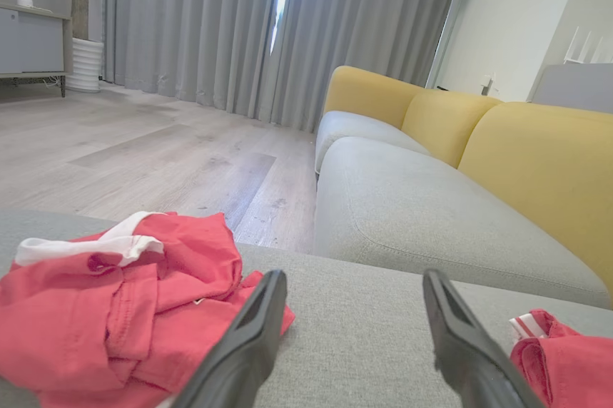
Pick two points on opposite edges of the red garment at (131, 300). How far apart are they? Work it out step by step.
True size ~ 15.0 cm
Edge pixels: (19, 386), (227, 227)
Apparent size = sqrt((227 - 19)**2 + (386 - 227)**2) = 262 px
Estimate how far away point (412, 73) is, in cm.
332.1
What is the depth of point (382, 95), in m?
2.58
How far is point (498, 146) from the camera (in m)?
1.31
